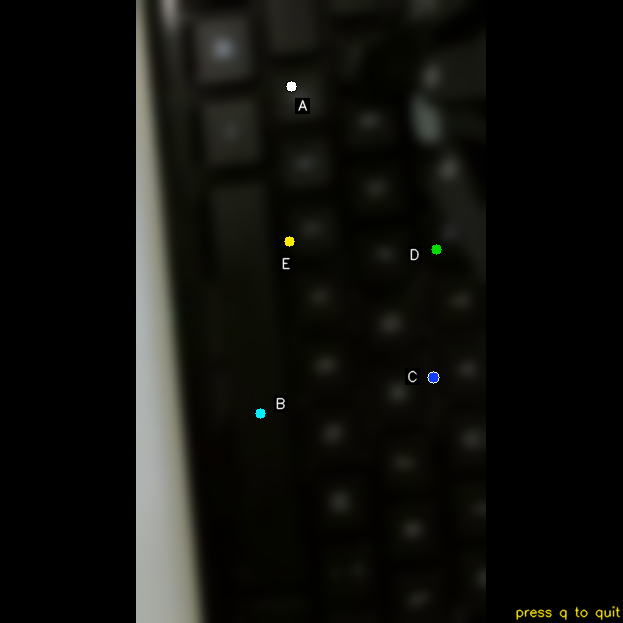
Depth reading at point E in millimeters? Around 187 millimetres.
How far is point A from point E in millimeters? Around 44 millimetres.
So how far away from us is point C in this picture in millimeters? Around 191 millimetres.
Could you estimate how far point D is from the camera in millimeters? Around 182 millimetres.
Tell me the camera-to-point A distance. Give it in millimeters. Around 180 millimetres.
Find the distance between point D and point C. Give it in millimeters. Around 36 millimetres.
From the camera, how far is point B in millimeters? Around 194 millimetres.
